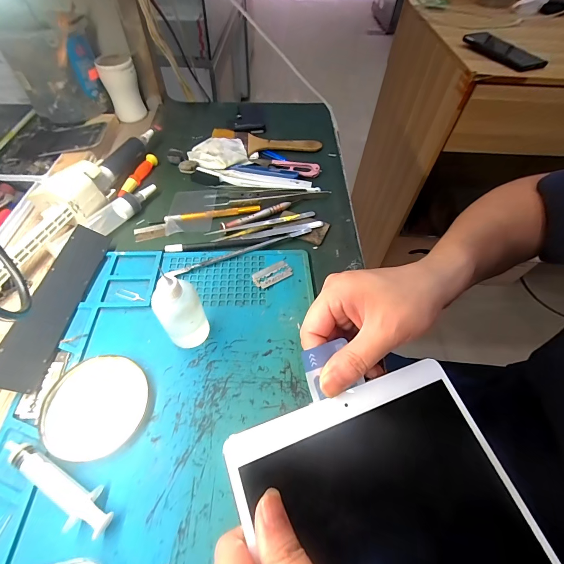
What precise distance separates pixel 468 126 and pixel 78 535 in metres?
0.874

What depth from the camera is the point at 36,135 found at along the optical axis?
0.432 metres

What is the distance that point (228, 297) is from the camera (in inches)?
11.67

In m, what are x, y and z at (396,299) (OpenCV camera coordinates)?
(0.080, 0.012, 0.211)

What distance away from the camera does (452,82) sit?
626mm

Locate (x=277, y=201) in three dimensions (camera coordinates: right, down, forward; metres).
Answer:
(-0.005, -0.101, 0.371)

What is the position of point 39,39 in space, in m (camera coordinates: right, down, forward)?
(-0.310, -0.310, 0.363)

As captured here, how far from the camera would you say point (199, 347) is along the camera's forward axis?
264 millimetres

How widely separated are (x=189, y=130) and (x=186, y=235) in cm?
24.3

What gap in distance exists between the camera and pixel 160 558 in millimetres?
185

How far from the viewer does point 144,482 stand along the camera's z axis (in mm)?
208

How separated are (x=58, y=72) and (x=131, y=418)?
0.473 meters

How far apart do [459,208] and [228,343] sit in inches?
51.15

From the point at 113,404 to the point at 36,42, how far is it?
0.464m

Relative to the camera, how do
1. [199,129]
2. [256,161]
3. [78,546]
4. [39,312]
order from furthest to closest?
[199,129], [256,161], [39,312], [78,546]

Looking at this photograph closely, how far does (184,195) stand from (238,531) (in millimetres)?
347

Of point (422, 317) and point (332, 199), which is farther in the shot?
point (332, 199)

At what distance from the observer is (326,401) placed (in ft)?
0.686

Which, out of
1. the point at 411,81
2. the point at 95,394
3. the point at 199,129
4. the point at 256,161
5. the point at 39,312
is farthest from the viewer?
the point at 411,81

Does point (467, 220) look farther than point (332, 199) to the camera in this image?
No

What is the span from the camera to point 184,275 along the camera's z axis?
308mm

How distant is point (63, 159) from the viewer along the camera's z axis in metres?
0.393

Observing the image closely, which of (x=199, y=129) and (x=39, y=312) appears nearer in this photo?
(x=39, y=312)
